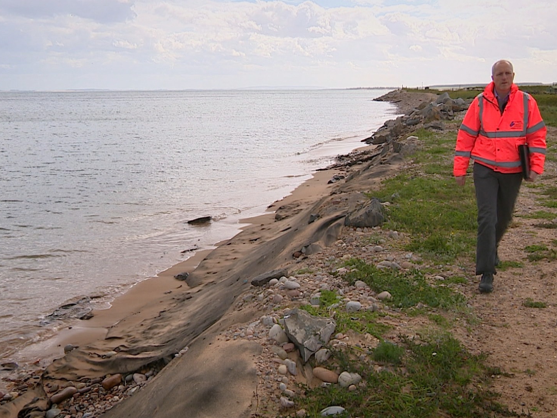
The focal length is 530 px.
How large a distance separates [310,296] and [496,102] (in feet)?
8.34

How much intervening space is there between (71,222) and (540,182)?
10731mm

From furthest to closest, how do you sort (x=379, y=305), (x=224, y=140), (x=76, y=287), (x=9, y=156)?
1. (x=224, y=140)
2. (x=9, y=156)
3. (x=76, y=287)
4. (x=379, y=305)

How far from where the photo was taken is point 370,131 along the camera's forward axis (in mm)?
35562

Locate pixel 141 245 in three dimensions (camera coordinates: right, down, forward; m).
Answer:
(-2.87, 0.77, 11.15)

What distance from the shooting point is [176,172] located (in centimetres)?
2099

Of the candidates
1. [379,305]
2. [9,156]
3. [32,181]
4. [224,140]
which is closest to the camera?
[379,305]

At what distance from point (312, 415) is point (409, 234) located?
391cm

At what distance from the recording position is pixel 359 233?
22.6ft

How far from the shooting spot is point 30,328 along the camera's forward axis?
740cm

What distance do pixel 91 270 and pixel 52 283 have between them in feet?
2.55

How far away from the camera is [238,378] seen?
145 inches

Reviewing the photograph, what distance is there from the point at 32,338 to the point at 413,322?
520cm

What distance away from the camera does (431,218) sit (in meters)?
7.32

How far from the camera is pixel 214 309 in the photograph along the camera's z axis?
20.7 feet

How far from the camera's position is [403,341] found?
4.04 metres

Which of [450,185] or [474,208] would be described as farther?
[450,185]

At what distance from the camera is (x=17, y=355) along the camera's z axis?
21.8 feet

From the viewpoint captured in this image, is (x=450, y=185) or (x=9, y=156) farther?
(x=9, y=156)

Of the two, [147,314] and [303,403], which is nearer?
[303,403]

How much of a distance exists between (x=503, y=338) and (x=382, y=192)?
5.09 meters

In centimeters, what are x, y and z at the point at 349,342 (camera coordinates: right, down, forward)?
(54, 101, 399)

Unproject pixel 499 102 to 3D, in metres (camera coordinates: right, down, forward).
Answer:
(2.09, -1.01, 4.96)
